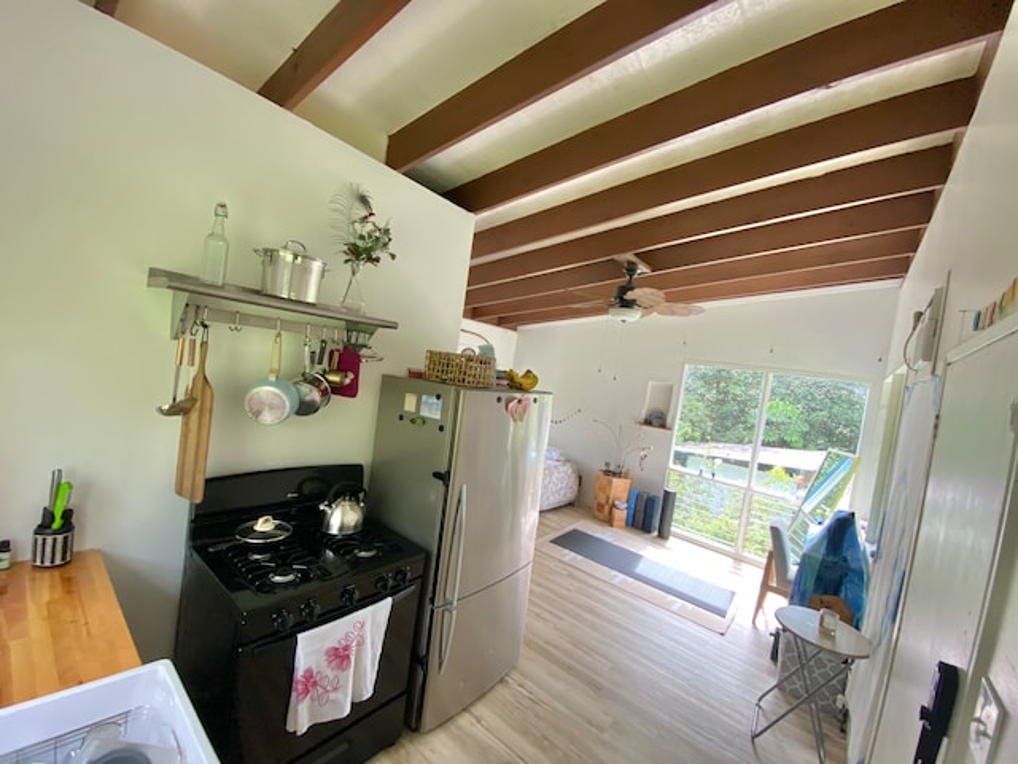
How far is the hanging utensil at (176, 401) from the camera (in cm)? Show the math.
Opposite edges: (195, 337), (170, 417)
Real size ~ 29.2 cm
Size in the image = sqrt((195 - 170)**2 + (417 - 337)**2) = 84 px
Focal length ~ 430 px
Depth = focal length * real size / size in the image = 430 * 29.2 / 84 = 149.5 cm
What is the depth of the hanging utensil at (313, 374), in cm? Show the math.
Opposite edges: (308, 337), (312, 415)
Real size ~ 33.3 cm
Size in the image = sqrt((312 - 308)**2 + (415 - 337)**2) = 78 px
Depth = focal length * real size / size in the image = 430 * 33.3 / 78 = 183.6 cm
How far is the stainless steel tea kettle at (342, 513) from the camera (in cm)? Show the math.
Opposite edges: (342, 484), (342, 537)
Real size ~ 23.4 cm
Size in the image = 537 - 484 = 53 px
Depth = focal length * real size / size in the image = 430 * 23.4 / 53 = 189.8 cm
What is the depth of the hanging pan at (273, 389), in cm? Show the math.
Opposite edges: (282, 334), (246, 411)
Real size ~ 32.9 cm
Size in the image = sqrt((282 - 246)**2 + (411 - 334)**2) = 85 px
Depth = focal length * real size / size in the image = 430 * 32.9 / 85 = 166.4 cm
